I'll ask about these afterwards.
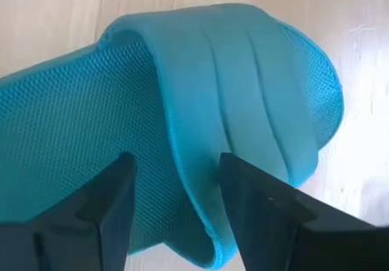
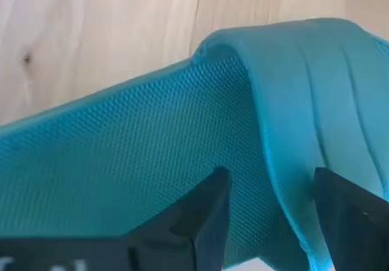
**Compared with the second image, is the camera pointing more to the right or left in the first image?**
right

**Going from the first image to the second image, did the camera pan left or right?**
left

